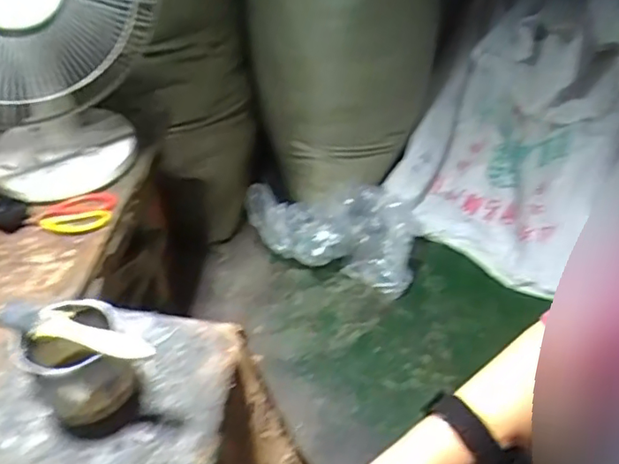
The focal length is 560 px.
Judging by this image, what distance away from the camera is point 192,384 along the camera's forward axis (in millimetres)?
582

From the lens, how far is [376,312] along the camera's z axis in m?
1.358

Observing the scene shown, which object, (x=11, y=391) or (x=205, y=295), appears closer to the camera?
(x=11, y=391)

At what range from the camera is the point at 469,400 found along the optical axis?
1.237 feet

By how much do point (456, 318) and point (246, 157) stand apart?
73.6cm

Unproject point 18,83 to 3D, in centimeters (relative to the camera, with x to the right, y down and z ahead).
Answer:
(-39.7, -20.3, 78.7)

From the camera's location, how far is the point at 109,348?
1.686 ft

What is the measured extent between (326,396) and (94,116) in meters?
0.732

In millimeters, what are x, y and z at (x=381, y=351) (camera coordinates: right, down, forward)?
(164, 274, 1276)

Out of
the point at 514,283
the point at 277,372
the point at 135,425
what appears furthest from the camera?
the point at 514,283

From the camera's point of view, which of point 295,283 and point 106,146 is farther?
point 295,283

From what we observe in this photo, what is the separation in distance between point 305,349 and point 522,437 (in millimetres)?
936

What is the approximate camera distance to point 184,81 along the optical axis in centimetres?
137.5

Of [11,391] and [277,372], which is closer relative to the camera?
[11,391]

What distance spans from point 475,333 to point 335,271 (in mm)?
385

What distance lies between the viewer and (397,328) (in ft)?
4.374

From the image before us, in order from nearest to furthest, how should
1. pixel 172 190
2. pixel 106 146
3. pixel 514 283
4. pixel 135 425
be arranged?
pixel 135 425
pixel 106 146
pixel 514 283
pixel 172 190

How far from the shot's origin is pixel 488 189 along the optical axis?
1563mm

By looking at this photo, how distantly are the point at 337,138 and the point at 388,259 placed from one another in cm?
40.9

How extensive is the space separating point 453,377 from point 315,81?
2.634 ft

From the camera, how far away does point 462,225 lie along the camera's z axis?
1.564m

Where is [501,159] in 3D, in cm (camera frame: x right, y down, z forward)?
(54.5, -20.7, 156.9)

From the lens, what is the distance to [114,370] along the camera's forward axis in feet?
1.757
